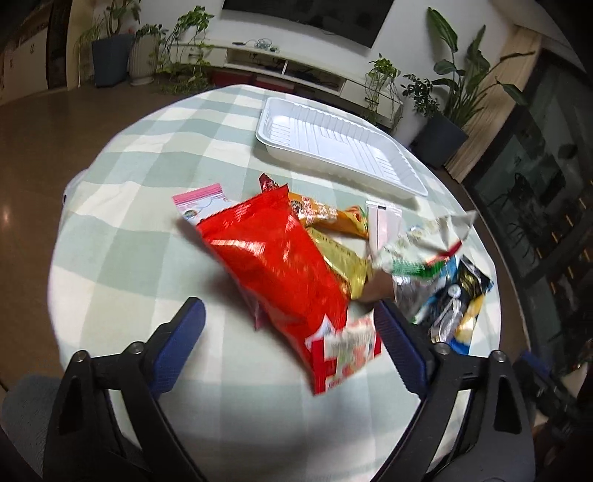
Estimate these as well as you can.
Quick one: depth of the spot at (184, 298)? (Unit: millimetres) Around 167 millimetres
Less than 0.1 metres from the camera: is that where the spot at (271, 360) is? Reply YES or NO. NO
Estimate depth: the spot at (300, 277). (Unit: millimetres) Around 149 millimetres
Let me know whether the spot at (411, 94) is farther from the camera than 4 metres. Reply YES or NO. NO
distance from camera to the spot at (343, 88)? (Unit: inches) Around 69.0 inches
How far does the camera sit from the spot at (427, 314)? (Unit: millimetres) Around 213 millimetres
